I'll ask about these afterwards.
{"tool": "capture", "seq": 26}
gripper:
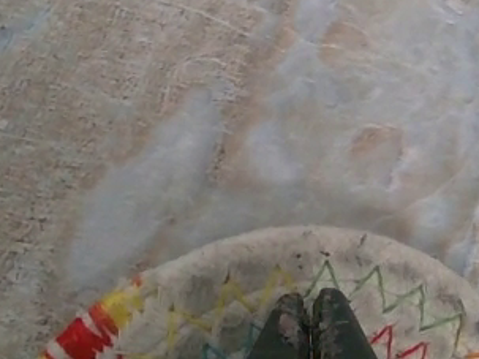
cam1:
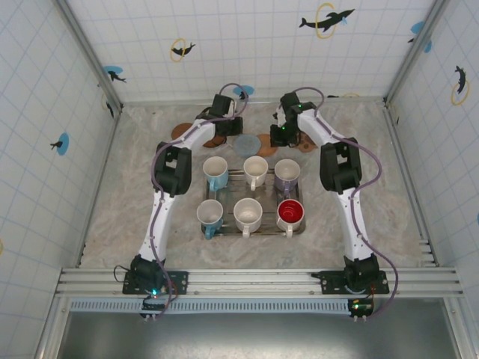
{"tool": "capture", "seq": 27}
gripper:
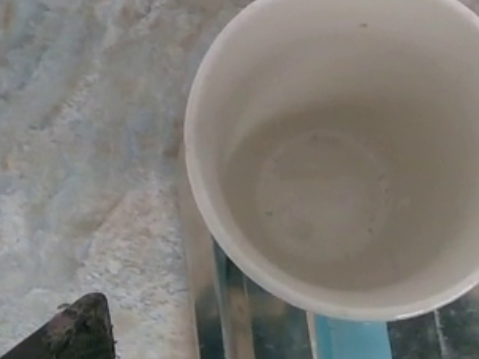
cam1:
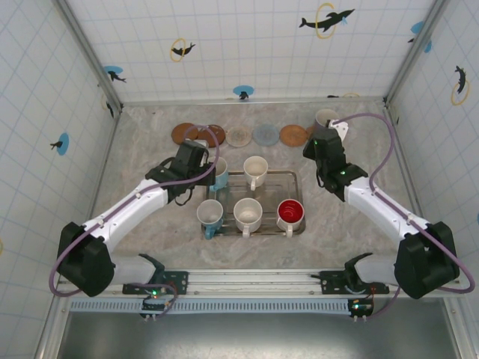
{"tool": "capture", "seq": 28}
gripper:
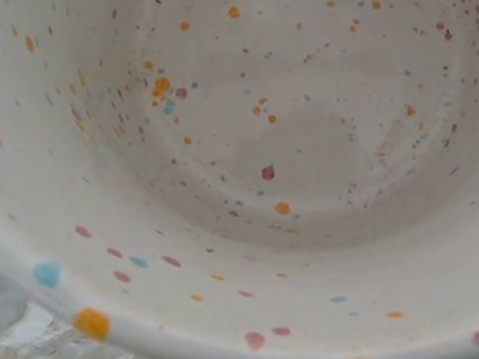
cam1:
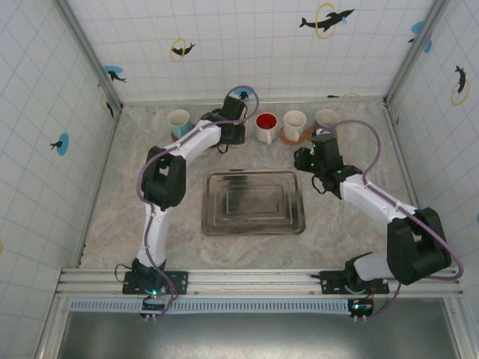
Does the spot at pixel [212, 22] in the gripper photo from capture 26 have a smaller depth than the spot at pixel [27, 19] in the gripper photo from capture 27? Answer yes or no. Yes
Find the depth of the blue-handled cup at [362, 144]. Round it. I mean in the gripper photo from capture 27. Approximately 0.24 metres
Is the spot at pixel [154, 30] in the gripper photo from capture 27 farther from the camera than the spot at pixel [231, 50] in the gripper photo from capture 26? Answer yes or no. Yes
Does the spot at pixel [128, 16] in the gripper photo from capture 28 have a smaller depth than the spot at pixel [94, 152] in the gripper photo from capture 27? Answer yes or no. Yes
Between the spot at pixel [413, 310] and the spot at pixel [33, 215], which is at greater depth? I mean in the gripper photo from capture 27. The spot at pixel [33, 215]
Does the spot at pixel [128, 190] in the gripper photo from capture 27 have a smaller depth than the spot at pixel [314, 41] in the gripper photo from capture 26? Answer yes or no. No
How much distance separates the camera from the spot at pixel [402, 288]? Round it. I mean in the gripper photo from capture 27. Approximately 0.15 metres
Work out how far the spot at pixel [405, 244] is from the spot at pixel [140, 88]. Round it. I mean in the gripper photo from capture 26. Approximately 0.06 metres
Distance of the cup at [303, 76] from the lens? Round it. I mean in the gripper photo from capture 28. Approximately 0.15 metres
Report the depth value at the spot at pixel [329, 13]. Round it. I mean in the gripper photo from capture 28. Approximately 0.14 metres
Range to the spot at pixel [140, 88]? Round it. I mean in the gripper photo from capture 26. Approximately 0.11 metres
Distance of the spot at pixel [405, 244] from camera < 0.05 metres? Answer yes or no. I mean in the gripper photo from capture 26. No
